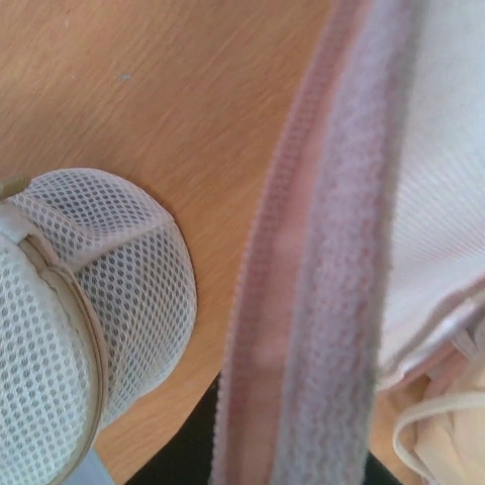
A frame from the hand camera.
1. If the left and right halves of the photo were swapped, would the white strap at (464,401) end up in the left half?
Yes.
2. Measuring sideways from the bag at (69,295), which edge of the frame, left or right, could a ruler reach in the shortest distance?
Left.
